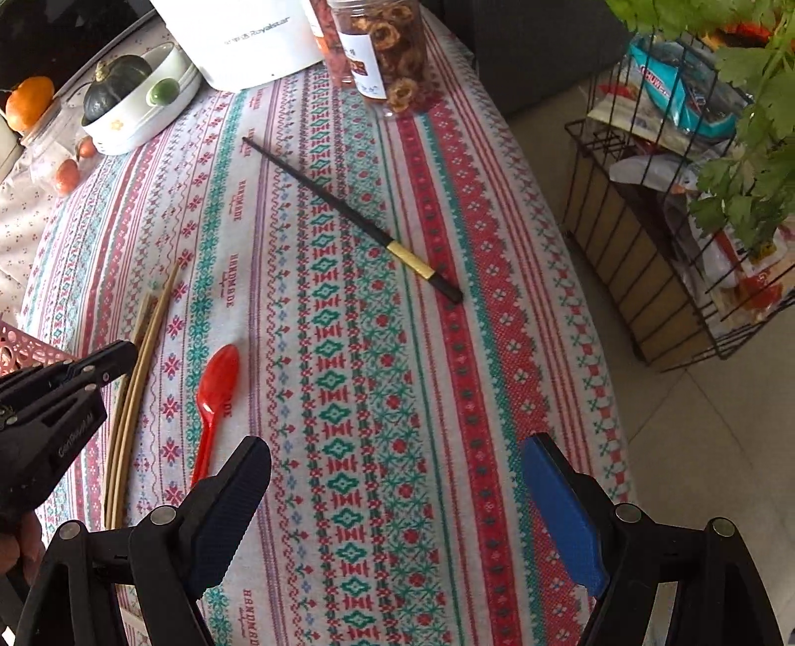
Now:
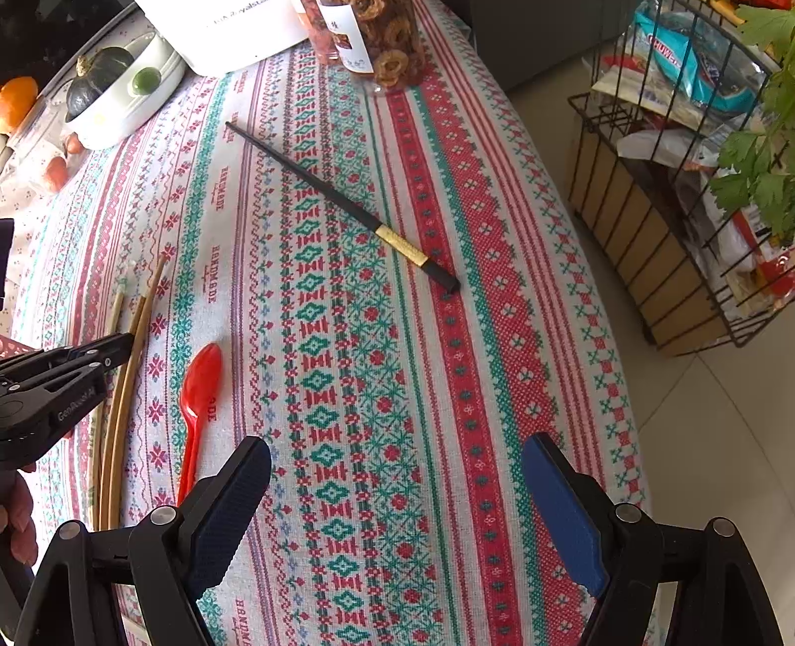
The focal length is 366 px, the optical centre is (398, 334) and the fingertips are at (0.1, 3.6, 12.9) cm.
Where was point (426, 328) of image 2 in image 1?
[432, 334]
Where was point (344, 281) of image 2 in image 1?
[357, 290]
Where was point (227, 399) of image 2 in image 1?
[243, 396]
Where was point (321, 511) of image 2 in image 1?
[331, 501]
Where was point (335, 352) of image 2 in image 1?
[348, 354]
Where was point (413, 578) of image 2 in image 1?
[418, 562]
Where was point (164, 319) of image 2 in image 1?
[180, 321]
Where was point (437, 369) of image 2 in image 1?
[442, 371]
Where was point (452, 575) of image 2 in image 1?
[454, 559]
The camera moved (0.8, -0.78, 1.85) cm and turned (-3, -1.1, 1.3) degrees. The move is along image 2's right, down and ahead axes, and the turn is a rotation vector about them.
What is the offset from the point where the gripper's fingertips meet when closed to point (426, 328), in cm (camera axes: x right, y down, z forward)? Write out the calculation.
In image 1: (432, 334)
Lens distortion: small
Corrected for the turn = (432, 334) rotated by (3, 1.1, -1.3) degrees = (439, 314)
Disparity in y = 314 - 328 = -14 px
Pixels from centre = 314 - 334 = -20 px
Depth = (focal length * move down - pixels from centre * move ahead) / disparity = (366 * (-0.78) - (-20) * 1.85) / (-14) = (-285.48 - (-37)) / (-14) = -248.48 / (-14) = 17.7 cm
Right of the camera = (x - centre x) * depth / focal length = (426 - 398) * 17.7 / 366 = 1.4 cm
Down from the camera = (y - centre y) * depth / focal length = (328 - 334) * 17.7 / 366 = -0.3 cm
From the fingertips = (right, down, depth) - fingertips = (1.4, -0.3, 17.7) - (0.1, 3.6, 12.9) = (1.3, -3.9, 4.8) cm
Between the fingers? no
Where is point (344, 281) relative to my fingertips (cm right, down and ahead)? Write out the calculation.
In image 1: (357, 290)
Lens distortion: small
Corrected for the turn = (357, 290) rotated by (3, 1.1, -1.3) degrees = (363, 271)
Disparity in x = 363 - 344 = 19 px
Pixels from centre = 363 - 398 = -35 px
Depth = (focal length * move right - pixels from centre * move ahead) / disparity = (366 * 0.8 - (-35) * 1.85) / 19 = (292.8 - (-64.75)) / 19 = 357.55 / 19 = 18.8 cm
Right of the camera = (x - centre x) * depth / focal length = (344 - 398) * 18.8 / 366 = -2.8 cm
Down from the camera = (y - centre y) * depth / focal length = (281 - 334) * 18.8 / 366 = -2.7 cm
From the fingertips = (right, down, depth) - fingertips = (-2.8, -2.7, 18.8) - (0.1, 3.6, 12.9) = (-2.9, -6.3, 5.9) cm
Between the fingers? no
